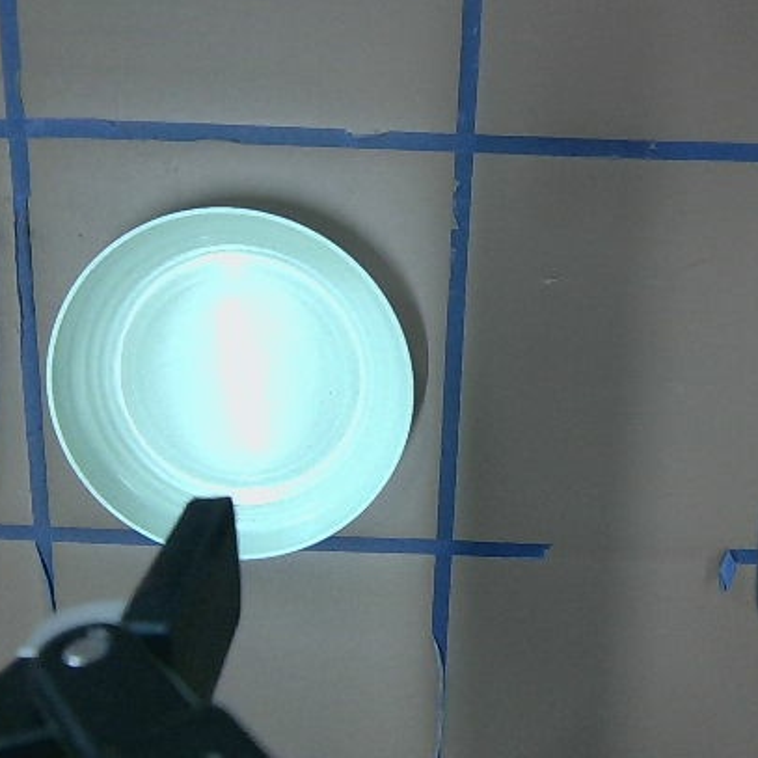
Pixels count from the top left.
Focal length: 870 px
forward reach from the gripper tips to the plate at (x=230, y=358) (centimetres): 32
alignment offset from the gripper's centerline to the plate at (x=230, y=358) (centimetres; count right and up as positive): [-13, -6]
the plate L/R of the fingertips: left
